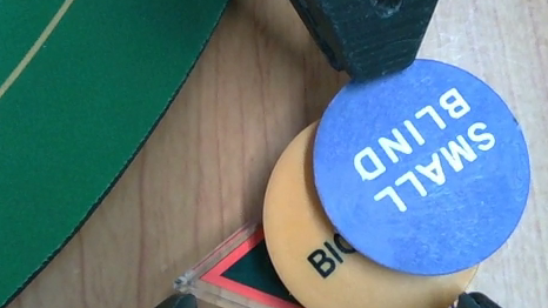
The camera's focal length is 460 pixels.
Input: Suppose an object were set at the exact midpoint of the dark red-edged triangle and the purple-blue chip @ (422,172). Would it show up left of the dark red-edged triangle in the image?
A. yes B. no
Output: B.
Input: If this photo were mirrored top-to-bottom, would the purple-blue chip @ (422,172) appear on the left or right of the dark red-edged triangle?
A. right B. left
Output: A.
Input: Reading the image from its top edge downward, does the dark red-edged triangle come before the purple-blue chip @ (422,172)?
A. no B. yes
Output: A.
